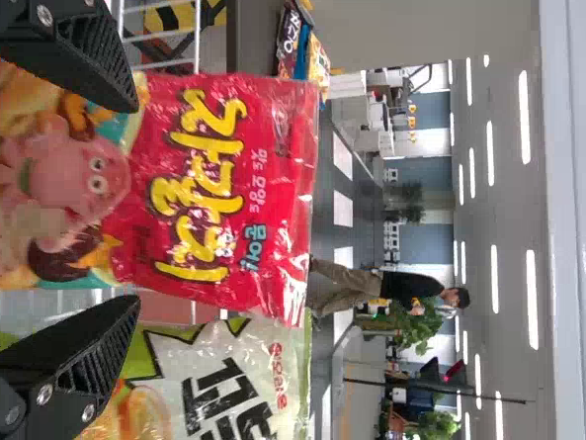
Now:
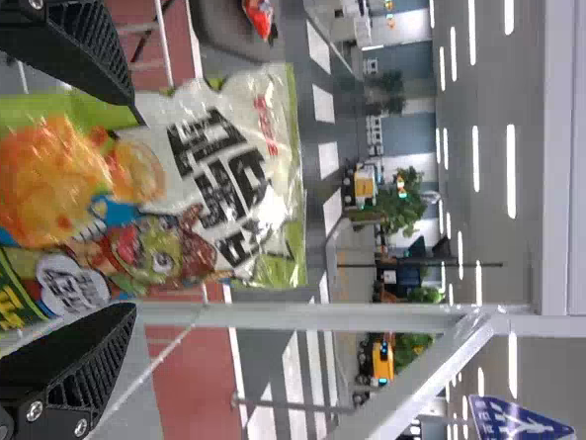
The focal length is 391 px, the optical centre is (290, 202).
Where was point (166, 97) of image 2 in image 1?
[187, 344]
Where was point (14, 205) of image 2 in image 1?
out of view
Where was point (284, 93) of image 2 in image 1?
[299, 338]
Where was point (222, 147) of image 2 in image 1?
[233, 403]
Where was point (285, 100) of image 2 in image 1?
[299, 346]
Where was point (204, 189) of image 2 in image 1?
out of view
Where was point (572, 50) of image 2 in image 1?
[584, 366]
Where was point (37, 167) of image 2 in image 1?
hidden
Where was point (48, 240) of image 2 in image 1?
out of view
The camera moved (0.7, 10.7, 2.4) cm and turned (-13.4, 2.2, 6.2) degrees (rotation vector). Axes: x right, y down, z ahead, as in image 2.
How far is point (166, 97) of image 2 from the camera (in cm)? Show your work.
In image 1: (187, 344)
Lens distortion: small
With the camera's turn undone = (187, 344) rotated by (13.4, -2.2, -6.2) degrees = (188, 258)
Disparity in y = 258 - 97 = 161 px
Pixels from centre = 258 - 202 = 56 px
Depth = (focal length * move down - pixels from centre * move ahead) / disparity = (391 * 10.7 - 56 * 2.4) / 161 = (4183.7 - 134.4) / 161 = 4049.3 / 161 = 25.2 cm
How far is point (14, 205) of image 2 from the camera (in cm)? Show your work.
In image 1: out of view, so can't triangulate
Depth ~ 21.2 cm
